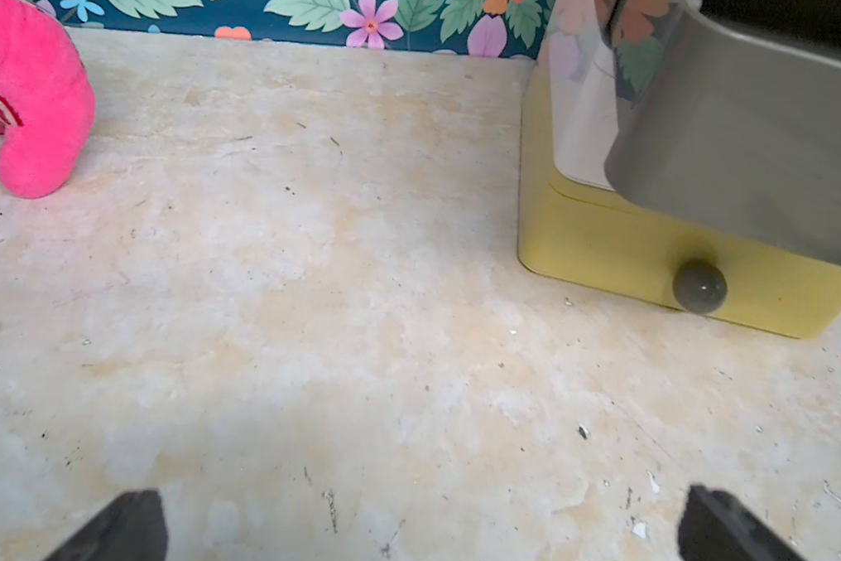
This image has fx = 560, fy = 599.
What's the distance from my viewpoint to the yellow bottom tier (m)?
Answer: 0.329
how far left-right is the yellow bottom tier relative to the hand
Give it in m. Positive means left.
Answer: -0.096
